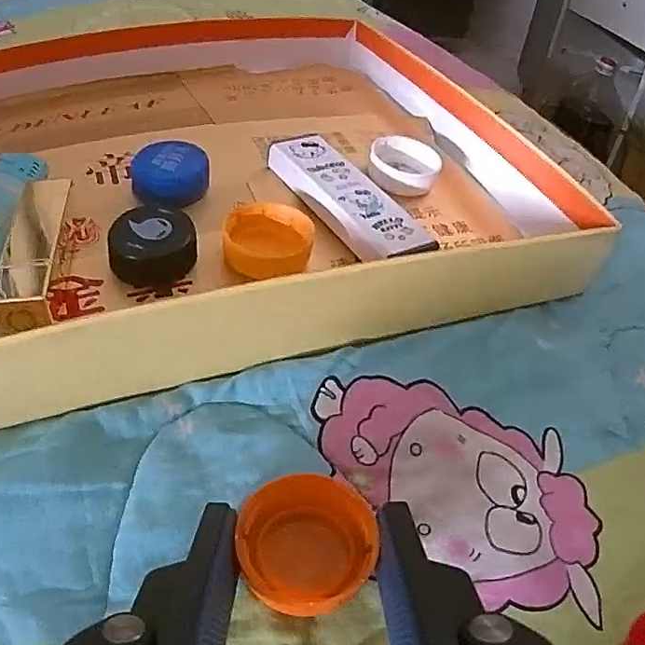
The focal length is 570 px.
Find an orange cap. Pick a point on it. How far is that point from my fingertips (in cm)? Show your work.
Where the fingertips would meet: at (308, 520), depth ≈ 13.1 cm
Orange cap: at (308, 534), depth ≈ 12.3 cm
Forward = object depth − fingertip depth = 12.3 − 13.1 = -0.8 cm
Right of the fingertips ≈ 0.0 cm
Down from the fingertips ≈ 0.1 cm
Total distance = √(forward² + right² + down²) = √((-0.8)² + 0.0² + 0.1²) = 0.8 cm
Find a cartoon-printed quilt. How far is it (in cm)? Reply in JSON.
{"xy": [603, 450], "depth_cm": 15.8}
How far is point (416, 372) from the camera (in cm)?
16.6
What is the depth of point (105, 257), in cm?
18.3
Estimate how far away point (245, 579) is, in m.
0.113
